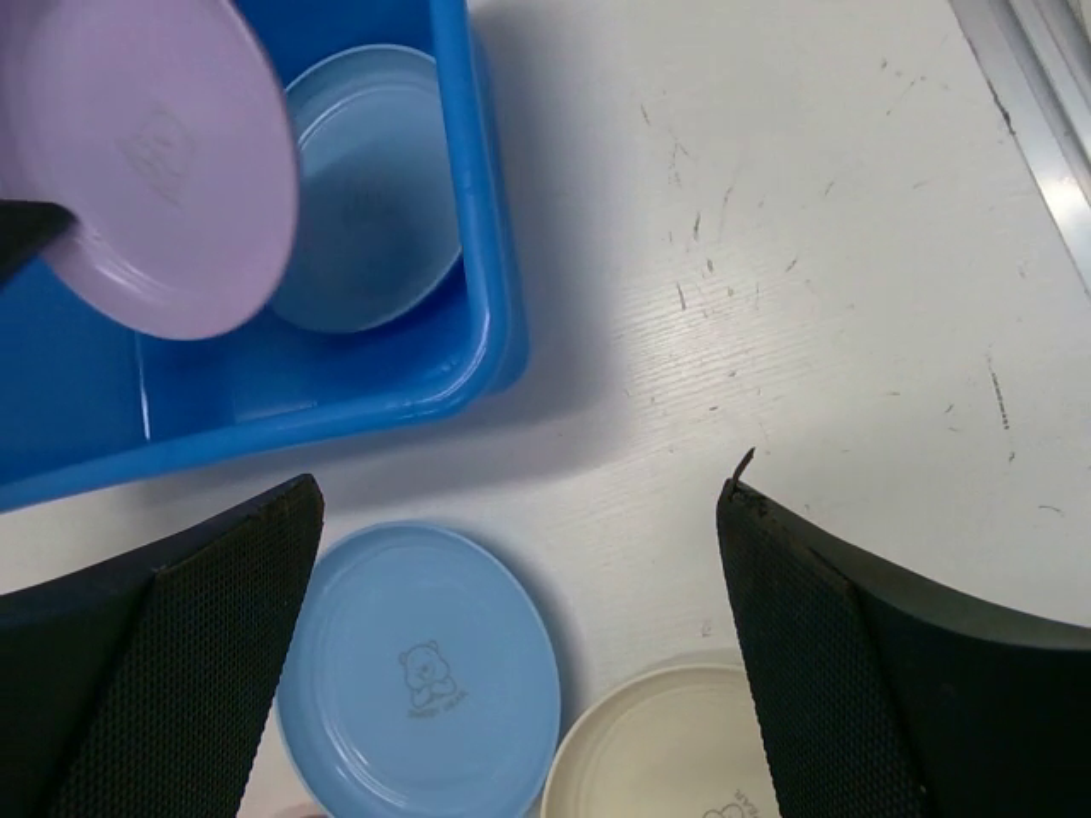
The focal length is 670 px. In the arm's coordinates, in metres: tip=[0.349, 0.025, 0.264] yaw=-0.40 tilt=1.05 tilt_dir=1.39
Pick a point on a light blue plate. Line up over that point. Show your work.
Light blue plate: at (418, 697)
Where the gripper would land: (687, 500)
Gap right in the image ≈ -0.172 m
Gap up in the image ≈ -0.127 m
Image right, in the arm's axes = (cos(yaw), sin(yaw)) = (cos(-0.40), sin(-0.40)) = (0.921, -0.389)
Image up, in the arm's axes = (-sin(yaw), cos(yaw)) = (0.389, 0.921)
Move = gap right · image right + gap up · image up = -0.172 · (0.921, -0.389) + (-0.127) · (0.389, 0.921) = (-0.208, -0.050) m
New position = tip + move = (0.349, 0.025) + (-0.208, -0.050) = (0.141, -0.025) m
Distance to move = √((-0.208)² + (-0.050)²) = 0.214 m
Lined up before the move (within 0.02 m)? 0.214 ≥ 0.02, so no
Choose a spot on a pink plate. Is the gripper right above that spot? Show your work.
Pink plate: at (145, 123)
Where the gripper would land: (687, 500)
Gap right in the image ≈ -0.253 m
Gap up in the image ≈ 0.193 m
Image right, in the arm's axes = (cos(yaw), sin(yaw)) = (cos(-0.40), sin(-0.40)) = (0.921, -0.389)
Image up, in the arm's axes = (-sin(yaw), cos(yaw)) = (0.389, 0.921)
Move = gap right · image right + gap up · image up = -0.253 · (0.921, -0.389) + 0.193 · (0.389, 0.921) = (-0.158, 0.276) m
New position = tip + move = (0.349, 0.025) + (-0.158, 0.276) = (0.191, 0.301) m
Distance to move = √((-0.158)² + 0.276²) = 0.318 m
Lined up (within 0.02 m)? 0.318 ≥ 0.02, so no
